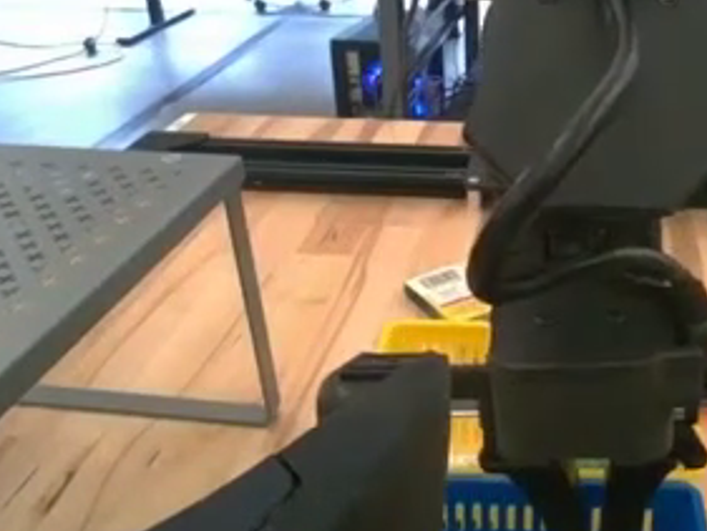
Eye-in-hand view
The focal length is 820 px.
Depth reading at the point at [240, 464]?
(A) 18 inches (B) 11 inches (C) 28 inches (D) 7 inches

(A) 18 inches

Depth reading at the point at [655, 436]?
(A) 8 inches (B) 4 inches (C) 2 inches

(A) 8 inches

Depth reading at the point at [91, 376]?
(A) 21 inches (B) 72 inches (C) 48 inches (D) 31 inches

(A) 21 inches

Depth reading at the point at [562, 491]?
(A) 15 inches (B) 10 inches (C) 22 inches (D) 7 inches

(B) 10 inches

